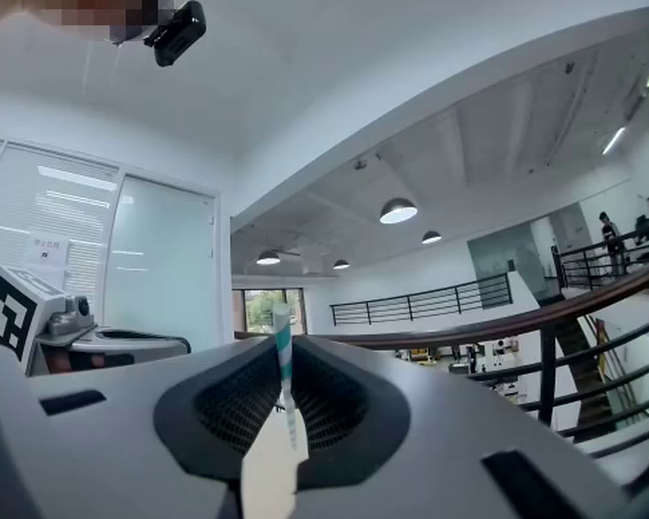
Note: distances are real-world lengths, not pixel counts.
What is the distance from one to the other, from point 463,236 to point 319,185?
15.807ft

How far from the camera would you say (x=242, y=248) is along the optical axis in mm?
5088

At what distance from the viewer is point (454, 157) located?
12.904 ft

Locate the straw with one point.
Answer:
(283, 365)

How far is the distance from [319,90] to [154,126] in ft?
5.53

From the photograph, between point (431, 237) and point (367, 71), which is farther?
point (431, 237)

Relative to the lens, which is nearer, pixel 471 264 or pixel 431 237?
pixel 431 237

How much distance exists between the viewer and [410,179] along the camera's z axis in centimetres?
463.1

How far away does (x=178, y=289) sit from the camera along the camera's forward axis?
1427 mm

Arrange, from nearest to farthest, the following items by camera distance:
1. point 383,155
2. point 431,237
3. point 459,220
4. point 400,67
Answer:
point 400,67, point 383,155, point 431,237, point 459,220

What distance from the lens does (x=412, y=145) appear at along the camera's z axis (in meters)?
3.48

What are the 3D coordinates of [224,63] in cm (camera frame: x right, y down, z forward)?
(-98.7, -206.5, 139.3)

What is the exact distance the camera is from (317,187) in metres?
4.29

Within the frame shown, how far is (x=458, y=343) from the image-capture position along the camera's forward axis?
32.95 inches

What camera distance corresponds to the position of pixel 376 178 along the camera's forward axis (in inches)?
171.12

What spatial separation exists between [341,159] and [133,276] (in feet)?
5.99

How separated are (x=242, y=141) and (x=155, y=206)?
1.37 m

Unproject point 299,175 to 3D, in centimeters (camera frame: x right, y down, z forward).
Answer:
(-18.9, -65.7, 149.3)
